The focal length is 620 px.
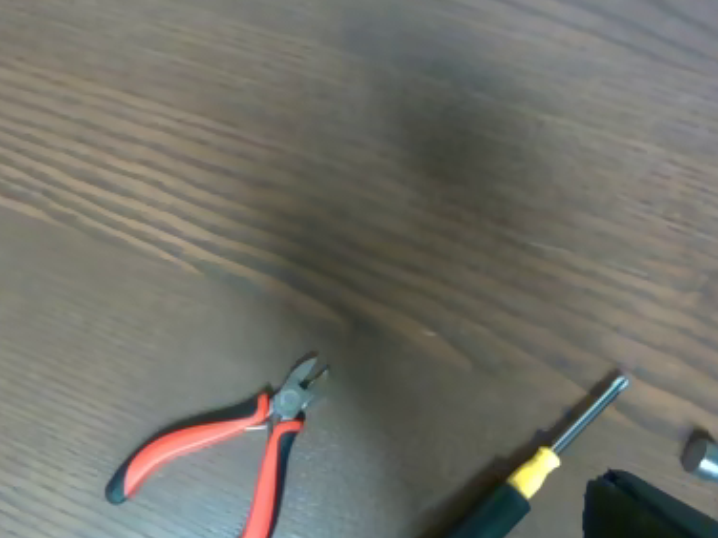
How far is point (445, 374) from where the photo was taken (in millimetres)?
292

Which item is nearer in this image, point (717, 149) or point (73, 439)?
point (73, 439)

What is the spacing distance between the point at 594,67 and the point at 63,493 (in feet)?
1.117

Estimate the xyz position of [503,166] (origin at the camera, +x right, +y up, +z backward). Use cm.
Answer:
(7.1, 5.2, -32.6)

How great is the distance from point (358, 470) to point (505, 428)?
6.9 cm

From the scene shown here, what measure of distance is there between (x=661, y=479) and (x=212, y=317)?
0.703 ft

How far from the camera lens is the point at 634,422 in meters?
0.294

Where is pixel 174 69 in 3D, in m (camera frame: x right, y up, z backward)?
(-0.100, 0.108, -0.327)

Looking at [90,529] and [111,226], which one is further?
[111,226]

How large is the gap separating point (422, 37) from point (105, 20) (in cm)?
17.5

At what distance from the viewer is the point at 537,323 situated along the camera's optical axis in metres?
0.303

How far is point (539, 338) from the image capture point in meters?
0.301

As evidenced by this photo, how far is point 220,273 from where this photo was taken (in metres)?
0.297

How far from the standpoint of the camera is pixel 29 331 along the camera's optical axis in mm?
280

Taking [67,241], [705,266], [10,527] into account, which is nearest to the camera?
[10,527]

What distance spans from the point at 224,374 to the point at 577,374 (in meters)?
0.163

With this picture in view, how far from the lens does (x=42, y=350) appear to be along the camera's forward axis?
10.95 inches

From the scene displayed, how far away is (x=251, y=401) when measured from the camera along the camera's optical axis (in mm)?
280

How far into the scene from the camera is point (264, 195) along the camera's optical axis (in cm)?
31.0

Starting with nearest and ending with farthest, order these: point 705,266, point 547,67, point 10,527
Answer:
point 10,527, point 705,266, point 547,67

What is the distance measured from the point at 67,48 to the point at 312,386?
0.227 meters

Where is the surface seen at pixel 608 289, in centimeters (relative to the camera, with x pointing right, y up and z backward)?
(11.7, -1.0, -31.1)

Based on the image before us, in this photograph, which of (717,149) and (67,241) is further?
(717,149)
